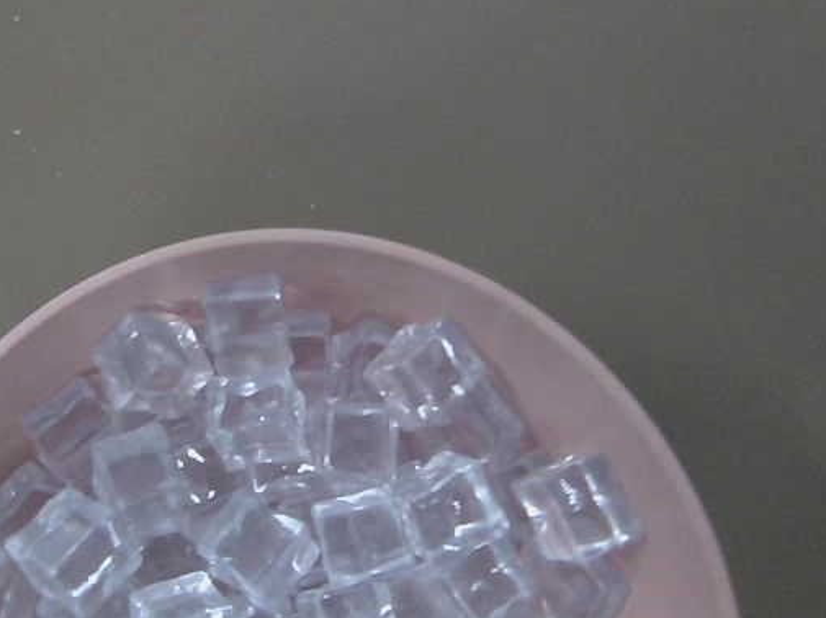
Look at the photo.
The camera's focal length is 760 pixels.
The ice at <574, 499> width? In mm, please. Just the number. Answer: 27
